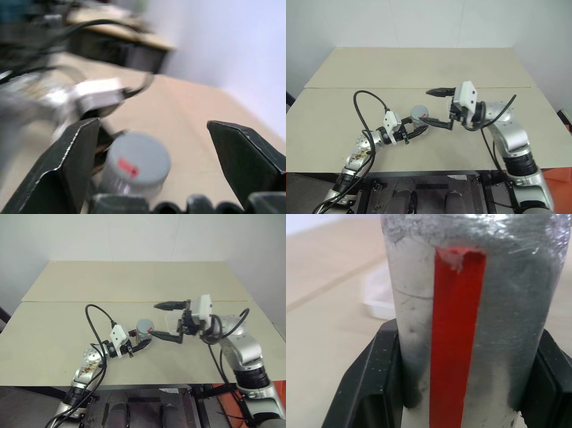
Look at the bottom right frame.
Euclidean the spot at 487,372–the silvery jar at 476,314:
17 mm
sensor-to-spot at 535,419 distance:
70 mm
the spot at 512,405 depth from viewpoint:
73 mm
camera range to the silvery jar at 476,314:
55 mm
